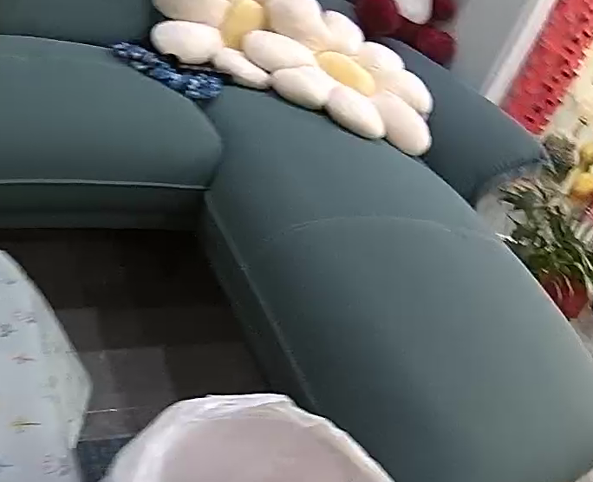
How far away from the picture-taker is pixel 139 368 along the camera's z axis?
38.50 inches

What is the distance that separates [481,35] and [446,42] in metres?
0.134

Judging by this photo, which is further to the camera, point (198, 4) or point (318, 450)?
point (198, 4)

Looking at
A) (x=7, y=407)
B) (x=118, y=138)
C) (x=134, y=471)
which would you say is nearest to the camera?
(x=134, y=471)

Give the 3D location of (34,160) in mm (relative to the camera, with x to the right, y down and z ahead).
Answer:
(-412, -145, 788)

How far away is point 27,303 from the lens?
1.399 ft

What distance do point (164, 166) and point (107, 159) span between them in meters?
0.107

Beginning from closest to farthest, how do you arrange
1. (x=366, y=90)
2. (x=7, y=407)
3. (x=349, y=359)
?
(x=7, y=407) < (x=349, y=359) < (x=366, y=90)

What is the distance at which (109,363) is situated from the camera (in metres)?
0.957

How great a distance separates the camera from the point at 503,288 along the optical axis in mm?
983

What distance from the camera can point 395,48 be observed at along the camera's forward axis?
5.570 ft

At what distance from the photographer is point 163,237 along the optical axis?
1317 millimetres

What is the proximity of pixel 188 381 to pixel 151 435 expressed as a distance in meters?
0.704

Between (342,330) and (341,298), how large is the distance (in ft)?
0.166

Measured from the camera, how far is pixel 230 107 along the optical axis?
112.8cm

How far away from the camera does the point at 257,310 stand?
83.1cm

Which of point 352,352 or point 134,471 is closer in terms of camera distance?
point 134,471

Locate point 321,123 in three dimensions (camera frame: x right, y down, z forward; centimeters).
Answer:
(6.6, -27.3, 122.9)

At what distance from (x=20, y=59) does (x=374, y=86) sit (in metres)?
0.894

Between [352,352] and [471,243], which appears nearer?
[352,352]

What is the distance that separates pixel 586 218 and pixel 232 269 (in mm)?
2195

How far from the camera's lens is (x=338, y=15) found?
150.6 centimetres

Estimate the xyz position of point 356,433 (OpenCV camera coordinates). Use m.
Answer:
(0.083, 0.236, 0.644)
